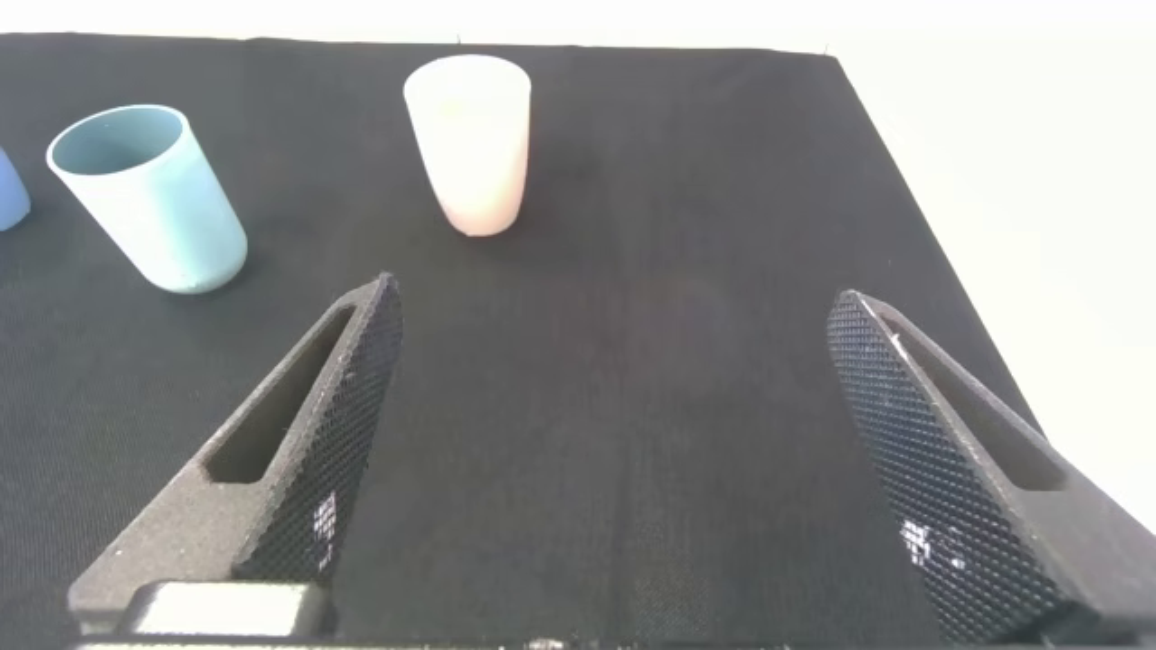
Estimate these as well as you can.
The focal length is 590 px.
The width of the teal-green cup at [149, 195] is 76 mm.
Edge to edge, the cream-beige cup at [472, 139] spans 74 mm.
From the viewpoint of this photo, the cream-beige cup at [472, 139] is 381 mm away.
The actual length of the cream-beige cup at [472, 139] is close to 127 mm.
